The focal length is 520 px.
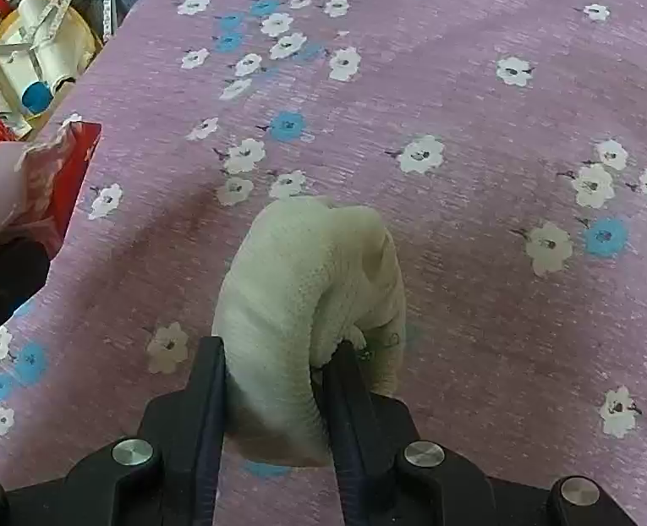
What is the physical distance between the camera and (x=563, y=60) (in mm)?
274

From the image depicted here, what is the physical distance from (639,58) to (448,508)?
1.023 feet

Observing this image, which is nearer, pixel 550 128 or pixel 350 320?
pixel 350 320

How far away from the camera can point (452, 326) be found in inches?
8.96

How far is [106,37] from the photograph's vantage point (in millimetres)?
797

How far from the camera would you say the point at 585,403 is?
19.9 centimetres

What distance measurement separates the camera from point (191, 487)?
72 mm

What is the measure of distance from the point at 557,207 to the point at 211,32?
27.1 cm

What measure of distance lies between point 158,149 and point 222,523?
0.738 ft

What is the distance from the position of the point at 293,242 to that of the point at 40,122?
2.758 feet

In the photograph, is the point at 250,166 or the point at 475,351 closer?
the point at 475,351

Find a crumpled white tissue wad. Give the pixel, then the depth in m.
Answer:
(309,301), 0.100 m

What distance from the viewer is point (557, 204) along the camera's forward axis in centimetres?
24.0

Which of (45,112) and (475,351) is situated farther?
(45,112)

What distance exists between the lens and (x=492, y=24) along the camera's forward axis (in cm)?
29.6

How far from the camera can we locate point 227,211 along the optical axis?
0.913 feet

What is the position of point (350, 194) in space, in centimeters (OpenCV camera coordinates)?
(1.4, -3.5, 26.7)

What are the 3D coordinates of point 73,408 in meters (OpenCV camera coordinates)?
(-0.130, 0.080, 0.246)
